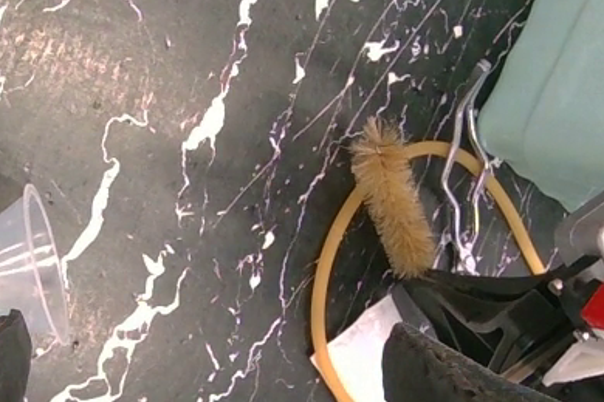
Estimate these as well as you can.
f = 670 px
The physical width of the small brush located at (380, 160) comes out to 2.8 cm.
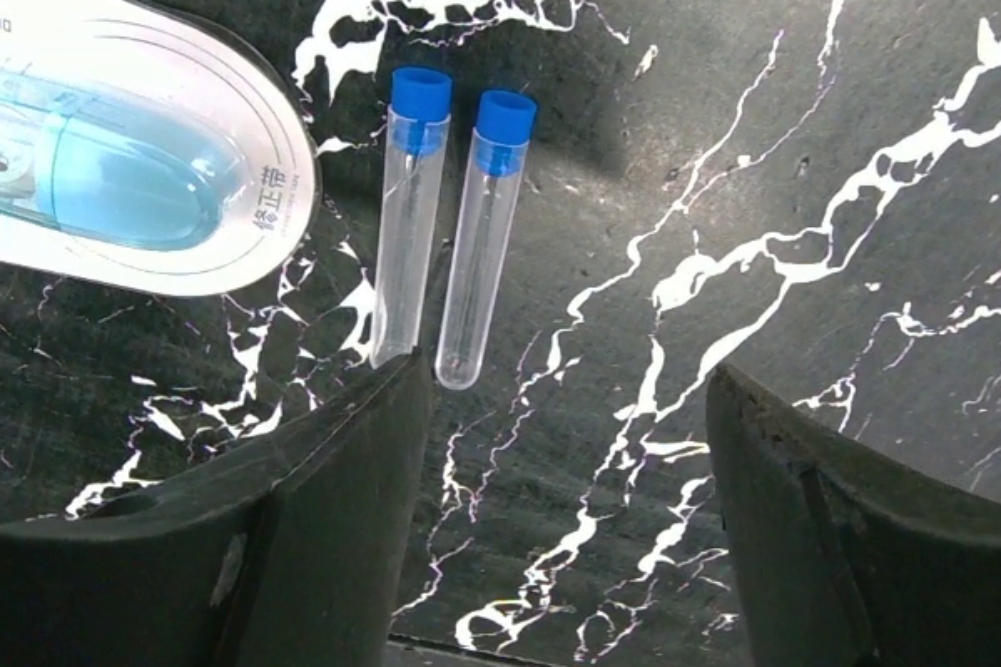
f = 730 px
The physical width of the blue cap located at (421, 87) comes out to 1.2 cm.
